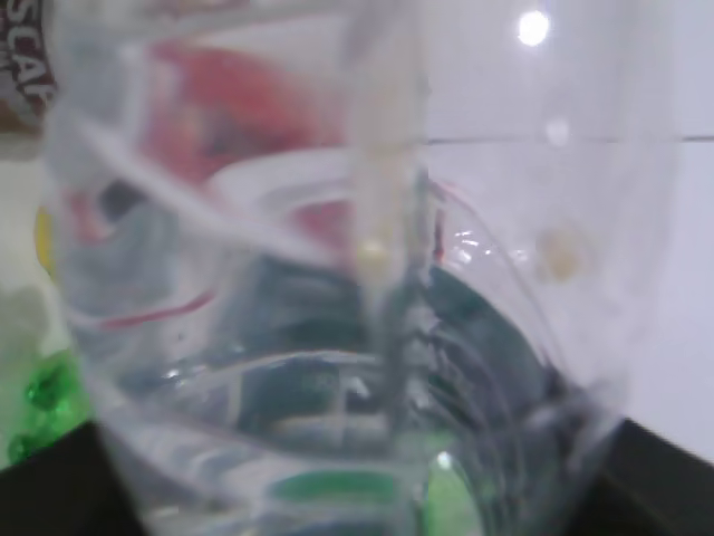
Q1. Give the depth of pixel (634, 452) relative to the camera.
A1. About 7.0 cm

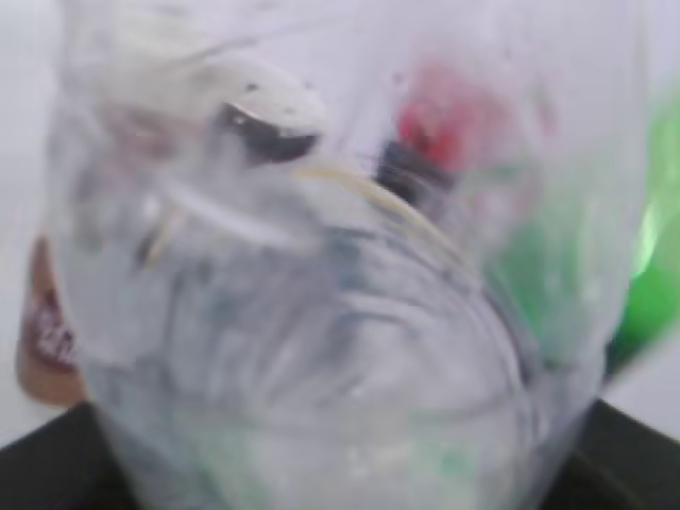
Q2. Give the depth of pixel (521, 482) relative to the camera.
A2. About 7.3 cm

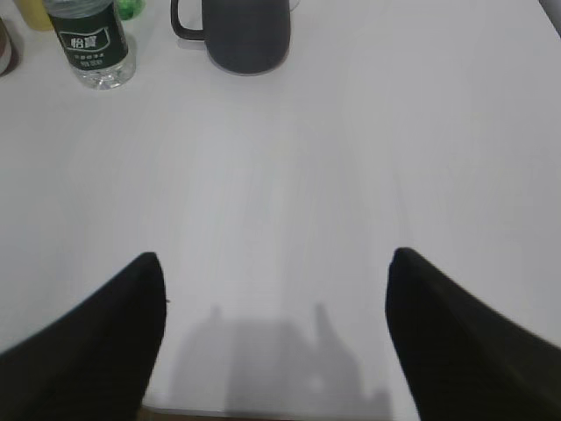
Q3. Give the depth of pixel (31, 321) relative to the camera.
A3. About 29.0 cm

